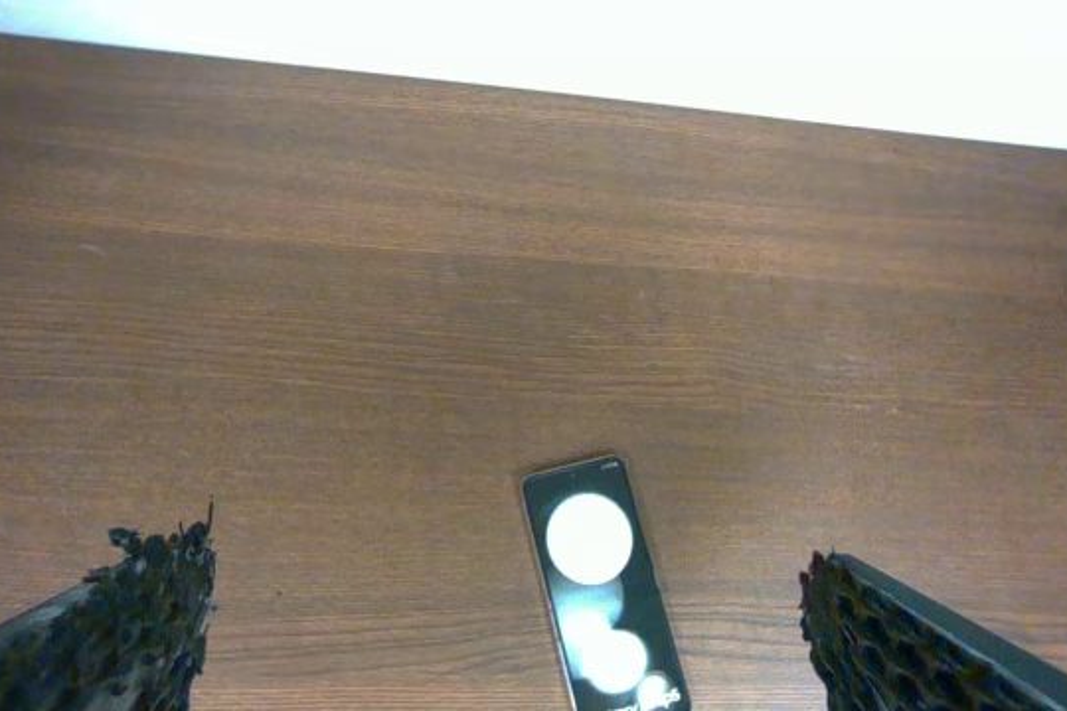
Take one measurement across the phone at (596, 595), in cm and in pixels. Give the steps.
Real size: about 7.0 cm
Edge pixels: (550, 609), (654, 579)
Size in pixels = sqrt((654 - 550)^2 + (609 - 579)^2) = 108 px
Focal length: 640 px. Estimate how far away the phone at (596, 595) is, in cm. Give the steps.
Distance = focal length * real size / size in pixels = 640 * 7.0 / 108 = 41.5 cm
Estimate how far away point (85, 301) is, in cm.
41.5
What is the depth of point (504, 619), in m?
0.396
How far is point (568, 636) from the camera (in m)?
0.394
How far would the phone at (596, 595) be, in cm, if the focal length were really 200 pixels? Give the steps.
Distance = focal length * real size / size in pixels = 200 * 7.0 / 108 = 13.0 cm
